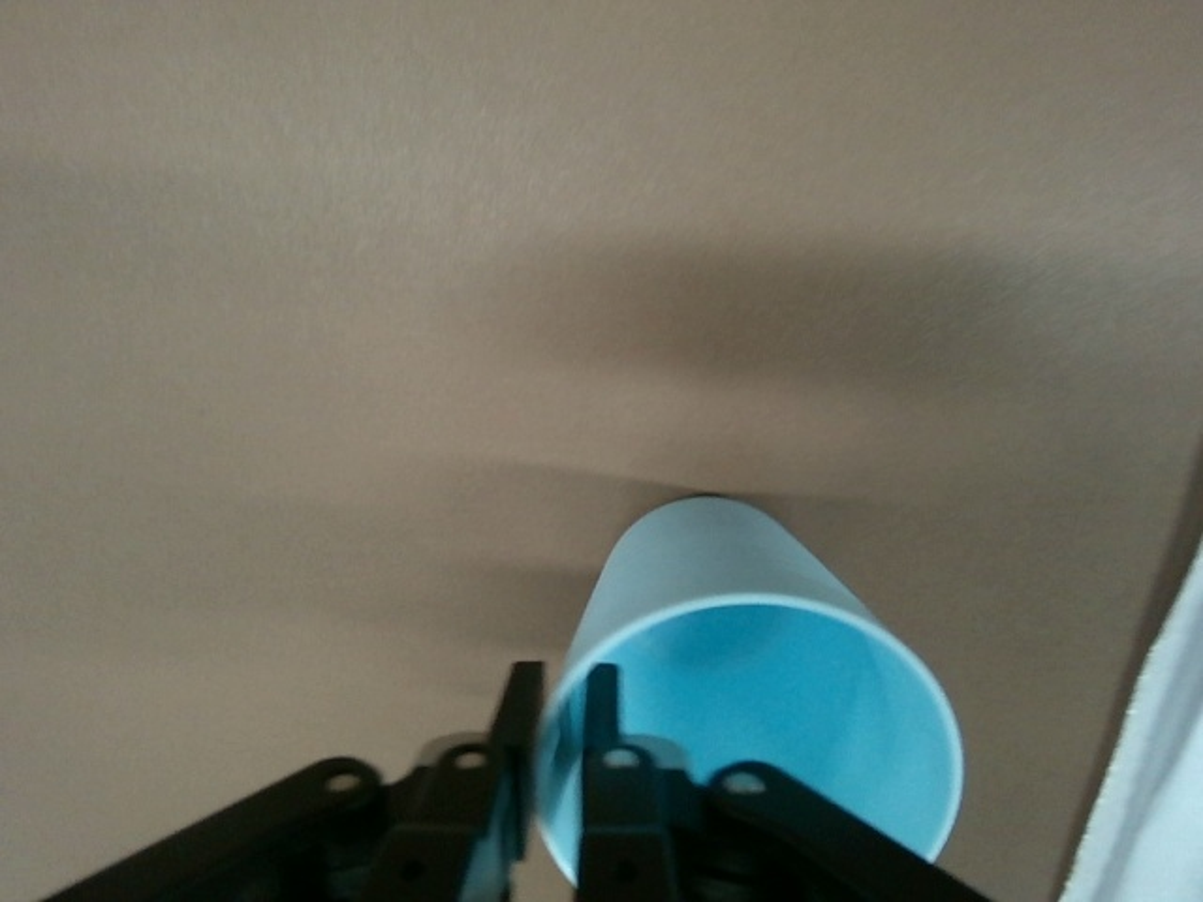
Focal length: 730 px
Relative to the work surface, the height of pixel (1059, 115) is zero centimetres.
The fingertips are five centimetres off the work surface.
